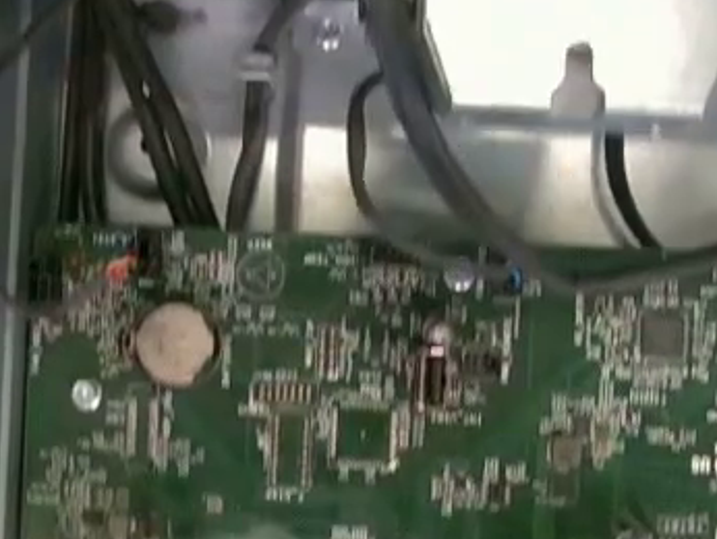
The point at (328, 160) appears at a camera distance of 23 cm.
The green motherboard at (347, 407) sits 21 cm from the camera.
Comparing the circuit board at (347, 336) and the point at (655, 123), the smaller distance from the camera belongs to the point at (655, 123).
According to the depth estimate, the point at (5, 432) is 20 cm from the camera.
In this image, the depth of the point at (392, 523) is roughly 20 cm.
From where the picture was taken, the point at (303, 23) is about 23 cm away.
